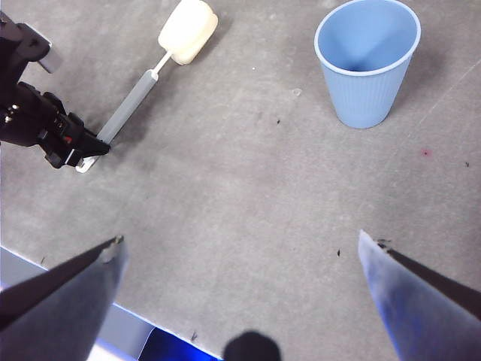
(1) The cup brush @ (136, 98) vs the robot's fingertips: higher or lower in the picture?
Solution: higher
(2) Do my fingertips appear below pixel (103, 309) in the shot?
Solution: no
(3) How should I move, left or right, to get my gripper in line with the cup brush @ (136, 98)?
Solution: left
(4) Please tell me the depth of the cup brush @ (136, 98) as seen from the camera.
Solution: 46 centimetres
